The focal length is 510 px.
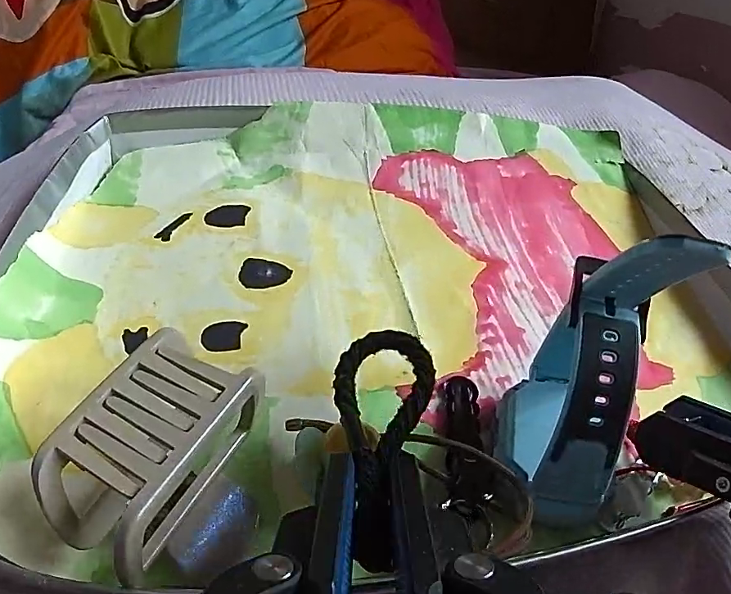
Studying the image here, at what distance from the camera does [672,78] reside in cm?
96.1

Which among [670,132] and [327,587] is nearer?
[327,587]

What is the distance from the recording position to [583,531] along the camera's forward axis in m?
0.135

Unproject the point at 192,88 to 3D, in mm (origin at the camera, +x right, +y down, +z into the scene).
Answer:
(-135, -166, 358)

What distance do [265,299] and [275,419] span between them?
0.193 feet

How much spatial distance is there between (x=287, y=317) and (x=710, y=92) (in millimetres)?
1248

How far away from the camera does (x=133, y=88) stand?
2.810ft

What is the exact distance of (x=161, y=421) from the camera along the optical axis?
0.099m

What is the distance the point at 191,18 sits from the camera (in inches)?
37.26

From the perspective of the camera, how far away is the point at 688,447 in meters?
0.129

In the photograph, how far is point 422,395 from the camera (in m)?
0.131

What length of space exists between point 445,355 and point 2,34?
1.166 m

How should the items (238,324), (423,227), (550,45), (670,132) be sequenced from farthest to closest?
(550,45) > (670,132) > (423,227) > (238,324)

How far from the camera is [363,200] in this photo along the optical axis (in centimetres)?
26.6

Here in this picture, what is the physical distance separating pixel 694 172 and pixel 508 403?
31.7 cm

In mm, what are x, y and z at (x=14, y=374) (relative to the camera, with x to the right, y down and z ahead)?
(-121, 24, 141)

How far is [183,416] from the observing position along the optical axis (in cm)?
10.2

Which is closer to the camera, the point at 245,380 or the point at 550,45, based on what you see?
the point at 245,380

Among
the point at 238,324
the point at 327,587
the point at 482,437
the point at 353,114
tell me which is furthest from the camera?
the point at 353,114

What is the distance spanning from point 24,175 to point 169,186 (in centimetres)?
12.3

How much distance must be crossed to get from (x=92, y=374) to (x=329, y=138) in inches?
7.30

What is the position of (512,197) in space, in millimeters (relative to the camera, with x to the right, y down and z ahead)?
(86, -59, 286)

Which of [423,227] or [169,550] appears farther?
[423,227]
